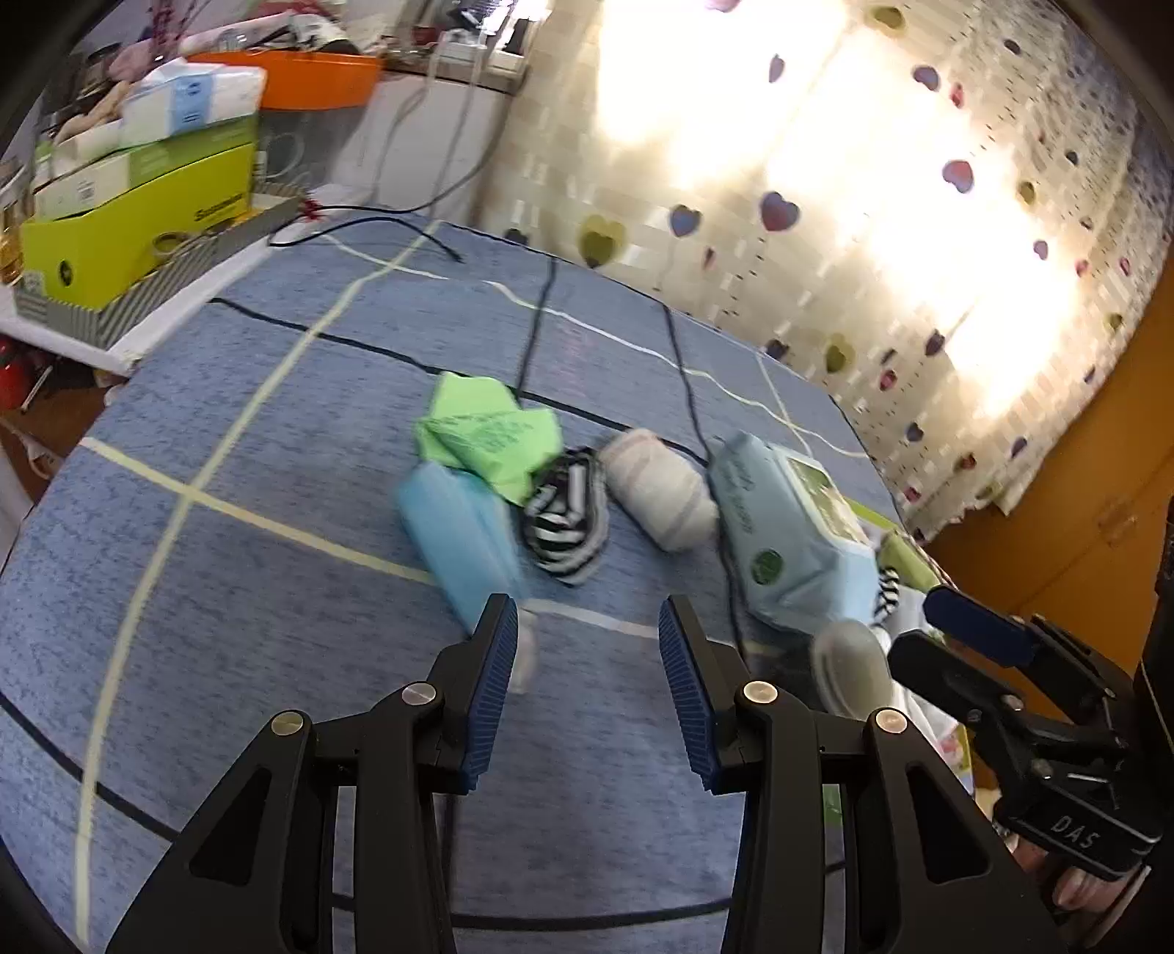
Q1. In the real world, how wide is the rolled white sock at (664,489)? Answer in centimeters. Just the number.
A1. 5.3

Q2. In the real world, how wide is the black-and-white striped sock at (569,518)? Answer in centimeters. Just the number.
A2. 4.8

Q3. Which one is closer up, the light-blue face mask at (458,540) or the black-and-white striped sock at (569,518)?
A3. light-blue face mask

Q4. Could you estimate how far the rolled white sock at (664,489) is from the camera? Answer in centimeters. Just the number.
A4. 26.9

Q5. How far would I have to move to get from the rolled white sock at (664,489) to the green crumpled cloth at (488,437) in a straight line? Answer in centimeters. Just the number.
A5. 11.0

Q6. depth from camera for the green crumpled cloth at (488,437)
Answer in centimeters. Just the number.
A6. 26.6

